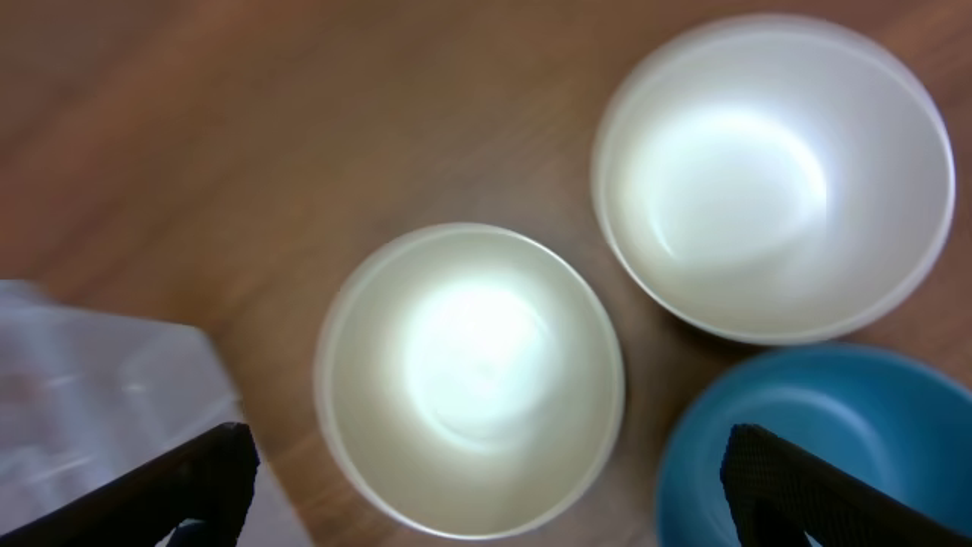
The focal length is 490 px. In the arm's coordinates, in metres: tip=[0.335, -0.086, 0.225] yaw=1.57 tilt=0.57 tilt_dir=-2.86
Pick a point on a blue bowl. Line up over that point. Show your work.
Blue bowl: at (845, 397)
Where the gripper would land: (545, 368)
Offset right in the image ≈ 0.172 m
Offset up in the image ≈ -0.014 m
Image right, in the arm's axes = (cos(yaw), sin(yaw)) = (cos(1.57), sin(1.57)) = (0.001, 1.000)
Image up, in the arm's axes = (-sin(yaw), cos(yaw)) = (-1.000, 0.001)
Move = offset right × image right + offset up × image up = 0.172 × (0.001, 1.000) + (-0.014) × (-1.000, 0.001) = (0.014, 0.172) m
Goal = tip + move = (0.335, -0.086) + (0.014, 0.172) = (0.349, 0.086) m
Distance to move = √(0.014² + 0.172²) = 0.173 m
Lined up before moving (within 0.02 m)? 0.173 ≥ 0.02, so no
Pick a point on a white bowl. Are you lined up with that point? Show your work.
White bowl: at (775, 172)
Where the gripper would land: (545, 368)
Offset right in the image ≈ 0.145 m
Offset up in the image ≈ 0.123 m
Image right, in the arm's axes = (cos(yaw), sin(yaw)) = (cos(1.57), sin(1.57)) = (0.001, 1.000)
Image up, in the arm's axes = (-sin(yaw), cos(yaw)) = (-1.000, 0.001)
Move = offset right × image right + offset up × image up = 0.145 × (0.001, 1.000) + 0.123 × (-1.000, 0.001) = (-0.123, 0.145) m
Goal = tip + move = (0.335, -0.086) + (-0.123, 0.145) = (0.212, 0.059) m
Distance to move = √((-0.123)² + 0.145²) = 0.190 m
Lined up (within 0.02 m)? 0.190 ≥ 0.02, so no
